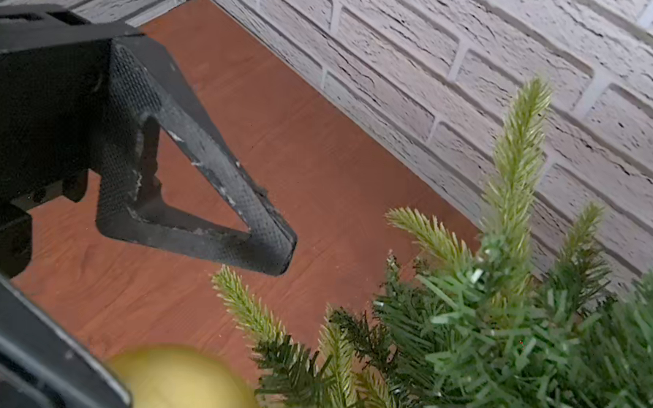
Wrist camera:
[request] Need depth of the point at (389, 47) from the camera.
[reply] Roughly 59.8 centimeters.
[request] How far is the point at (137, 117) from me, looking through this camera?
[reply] Roughly 14.8 centimeters.
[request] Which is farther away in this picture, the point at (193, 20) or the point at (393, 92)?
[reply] The point at (193, 20).
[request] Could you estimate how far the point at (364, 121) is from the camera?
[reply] Roughly 68.5 centimeters.
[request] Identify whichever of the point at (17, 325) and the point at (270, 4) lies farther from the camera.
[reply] The point at (270, 4).
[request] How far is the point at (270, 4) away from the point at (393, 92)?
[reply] Roughly 23.0 centimeters.
